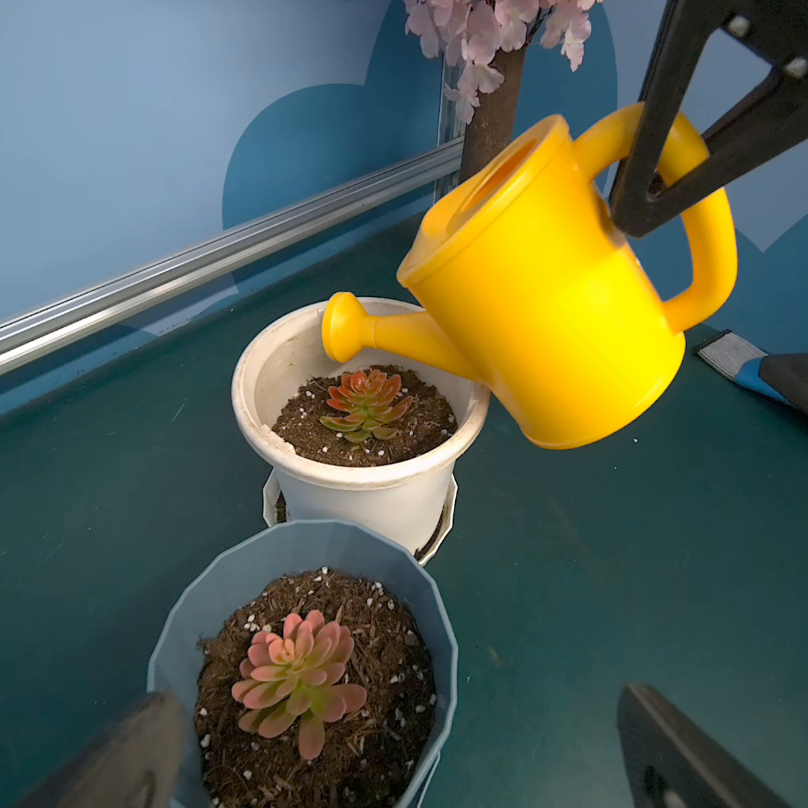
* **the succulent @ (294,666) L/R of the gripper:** Left
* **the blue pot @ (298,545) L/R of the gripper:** Left
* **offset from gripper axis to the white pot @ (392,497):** 5 mm left, 65 mm down
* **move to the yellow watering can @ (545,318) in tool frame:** 62 mm right, 41 mm up, 132 mm forward
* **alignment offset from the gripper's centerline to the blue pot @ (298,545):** 57 mm left, 80 mm down
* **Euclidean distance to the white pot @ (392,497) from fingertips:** 173 mm
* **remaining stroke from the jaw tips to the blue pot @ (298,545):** 138 mm
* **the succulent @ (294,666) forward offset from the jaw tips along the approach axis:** 88 mm
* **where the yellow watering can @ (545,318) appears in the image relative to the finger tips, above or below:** Above
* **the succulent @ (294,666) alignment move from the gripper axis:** 52 mm left, 107 mm down
